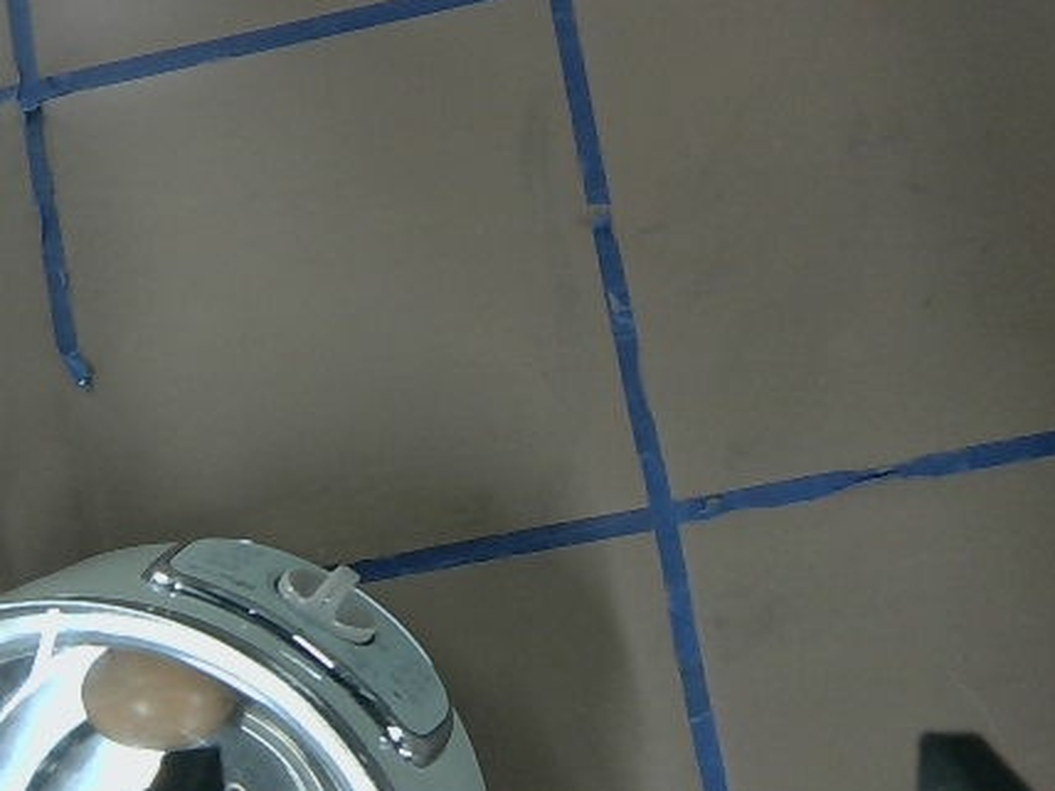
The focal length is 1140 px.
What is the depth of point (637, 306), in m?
0.48
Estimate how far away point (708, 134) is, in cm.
48.3
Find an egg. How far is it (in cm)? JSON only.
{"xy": [146, 698], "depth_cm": 42.1}
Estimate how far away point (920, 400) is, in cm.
46.7
